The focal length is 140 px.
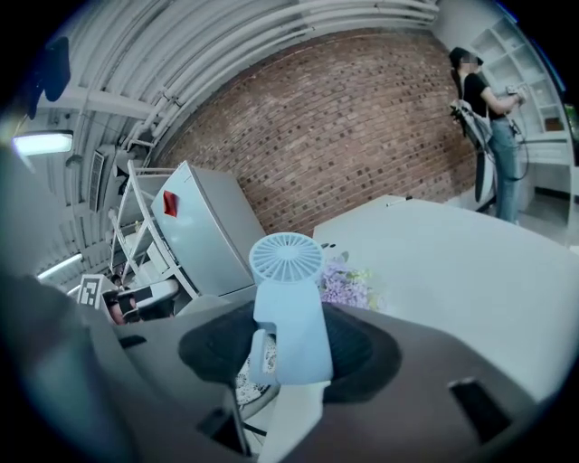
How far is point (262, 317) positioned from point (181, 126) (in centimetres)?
213.8

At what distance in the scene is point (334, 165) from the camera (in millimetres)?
1040

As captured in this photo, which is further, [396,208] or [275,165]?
[275,165]

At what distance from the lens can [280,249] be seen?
12.4 centimetres

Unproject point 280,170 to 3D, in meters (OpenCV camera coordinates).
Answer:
(-0.097, -0.570, 1.124)

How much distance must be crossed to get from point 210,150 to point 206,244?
3.517 feet

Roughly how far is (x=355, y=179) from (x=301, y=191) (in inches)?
18.44

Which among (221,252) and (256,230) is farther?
(256,230)

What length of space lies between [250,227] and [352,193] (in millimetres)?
894

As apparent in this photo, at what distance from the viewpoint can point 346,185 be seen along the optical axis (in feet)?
3.516

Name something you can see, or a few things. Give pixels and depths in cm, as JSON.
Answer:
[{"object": "light blue fan", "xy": [289, 312], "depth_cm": 9.4}]

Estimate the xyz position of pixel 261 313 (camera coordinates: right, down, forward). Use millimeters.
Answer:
(-23, 59, 95)

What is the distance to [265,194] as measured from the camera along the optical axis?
1212mm

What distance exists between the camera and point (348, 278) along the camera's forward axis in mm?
238

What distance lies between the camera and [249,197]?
1.244 m

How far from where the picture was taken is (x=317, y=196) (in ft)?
3.745

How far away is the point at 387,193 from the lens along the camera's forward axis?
40.31 inches

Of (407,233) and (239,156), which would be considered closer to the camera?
(407,233)
